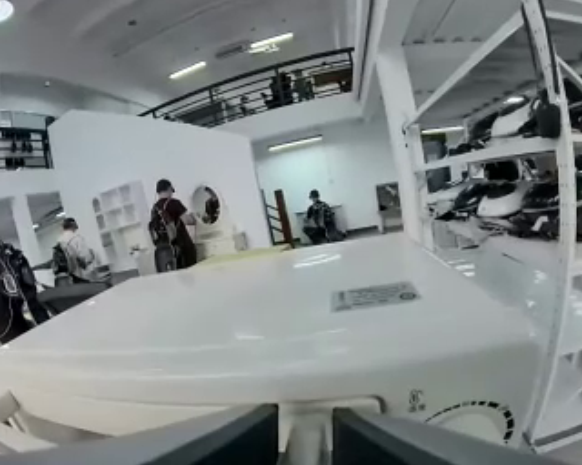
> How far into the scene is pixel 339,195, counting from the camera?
17.1 ft
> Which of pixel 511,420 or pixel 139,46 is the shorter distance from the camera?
Pixel 511,420
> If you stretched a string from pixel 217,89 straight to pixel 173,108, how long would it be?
3.5 ft
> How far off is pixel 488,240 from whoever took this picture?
3.8 ft
